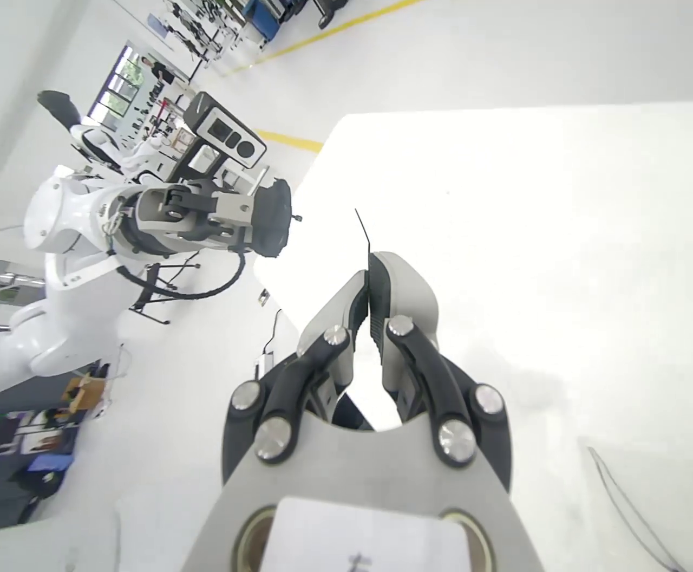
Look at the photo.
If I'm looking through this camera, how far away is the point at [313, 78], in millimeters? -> 2905 millimeters
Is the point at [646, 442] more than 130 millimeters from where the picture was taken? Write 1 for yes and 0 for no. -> 1
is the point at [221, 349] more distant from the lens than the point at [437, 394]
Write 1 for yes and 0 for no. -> 1
